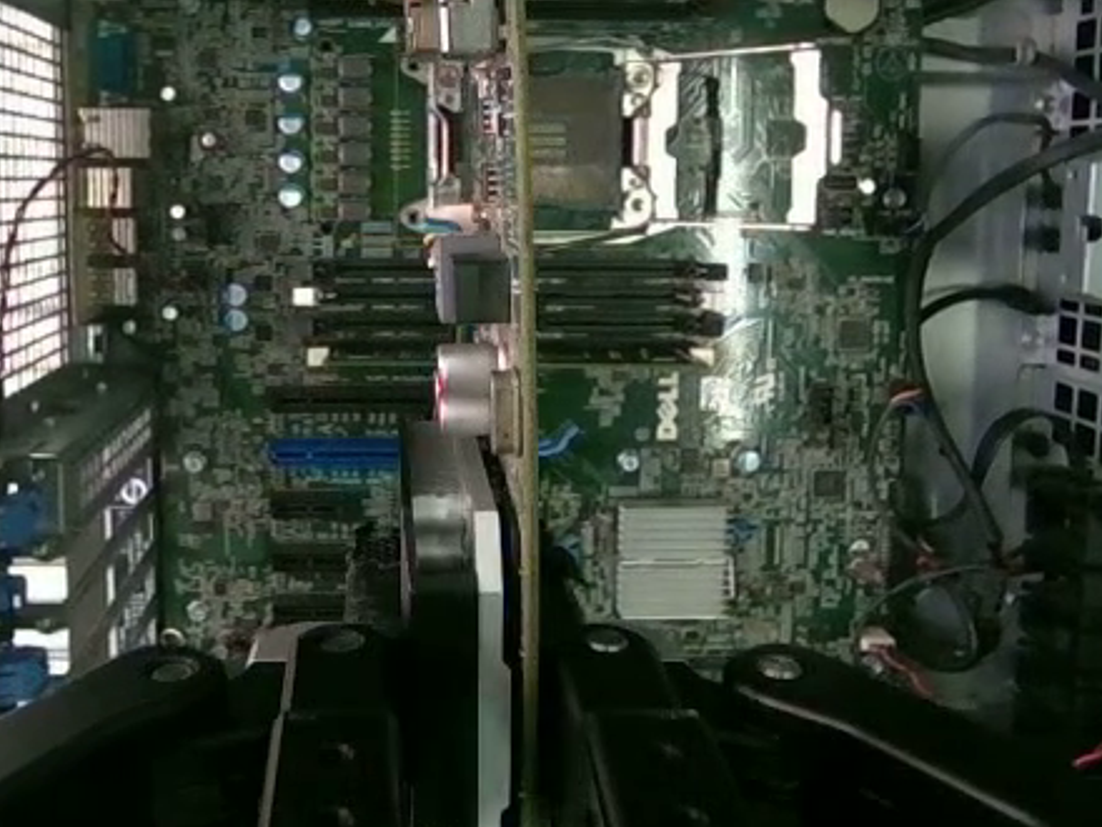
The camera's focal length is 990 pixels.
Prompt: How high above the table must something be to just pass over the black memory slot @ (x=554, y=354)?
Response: around 2.7 cm

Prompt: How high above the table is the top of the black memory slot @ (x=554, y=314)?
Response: around 2.1 cm

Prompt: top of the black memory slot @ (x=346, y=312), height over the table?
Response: around 2.2 cm

